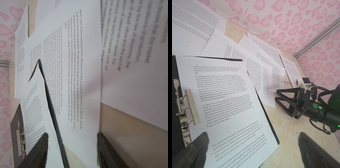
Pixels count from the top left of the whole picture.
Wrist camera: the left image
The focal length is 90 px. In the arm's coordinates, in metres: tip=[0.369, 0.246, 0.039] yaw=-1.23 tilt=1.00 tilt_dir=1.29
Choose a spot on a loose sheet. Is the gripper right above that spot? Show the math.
Loose sheet: at (78, 87)
Where the gripper would land: (88, 130)
Offset right in the image ≈ -0.016 m
Offset up in the image ≈ 0.048 m
Image right, in the arm's axes = (cos(yaw), sin(yaw)) = (cos(-1.23), sin(-1.23)) = (0.334, -0.942)
Image up, in the arm's axes = (-sin(yaw), cos(yaw)) = (0.942, 0.334)
Move = offset right × image right + offset up × image up = -0.016 × (0.334, -0.942) + 0.048 × (0.942, 0.334) = (0.040, 0.031) m
New position = tip + move = (0.369, 0.246) + (0.040, 0.031) = (0.409, 0.277) m
Distance to move = √(0.040² + 0.031²) = 0.051 m
Lined up (within 0.02 m)? 0.051 ≥ 0.02, so no
